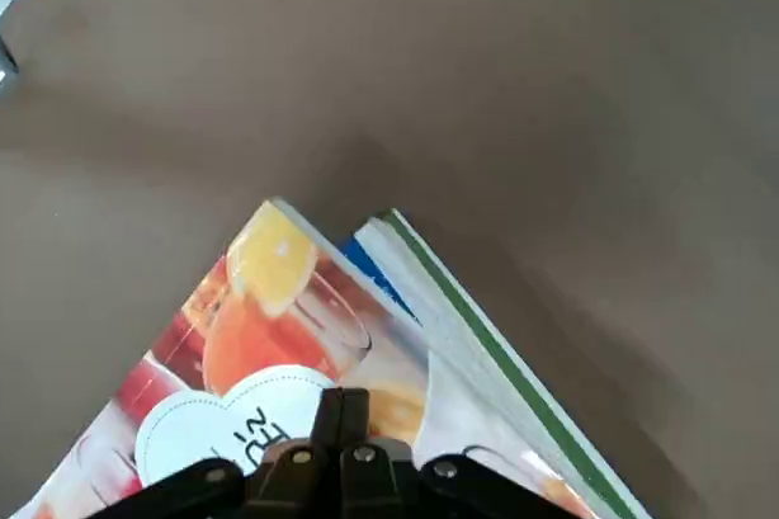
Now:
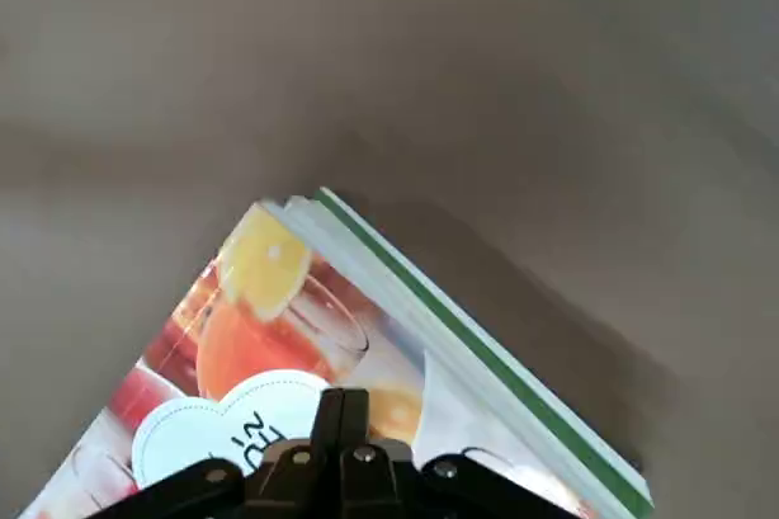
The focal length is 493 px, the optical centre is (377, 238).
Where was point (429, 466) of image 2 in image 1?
on the gripper
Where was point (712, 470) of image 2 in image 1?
out of view
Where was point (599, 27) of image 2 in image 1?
[706, 92]
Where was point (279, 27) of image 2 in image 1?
[370, 40]
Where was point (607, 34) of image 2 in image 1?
[713, 101]
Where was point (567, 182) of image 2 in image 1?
[648, 244]
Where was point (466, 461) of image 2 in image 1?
on the gripper
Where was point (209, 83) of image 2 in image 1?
[289, 85]
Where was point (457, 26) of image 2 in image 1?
[556, 68]
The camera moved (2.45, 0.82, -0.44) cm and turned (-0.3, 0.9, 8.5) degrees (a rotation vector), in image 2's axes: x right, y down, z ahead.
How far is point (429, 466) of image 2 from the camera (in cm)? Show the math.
Match in image 1: it moves with the camera, so can't triangulate
Estimated depth: about 10.7 cm
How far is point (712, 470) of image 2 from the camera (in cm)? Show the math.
Match in image 1: out of view, so can't triangulate
Estimated depth: about 17.9 cm
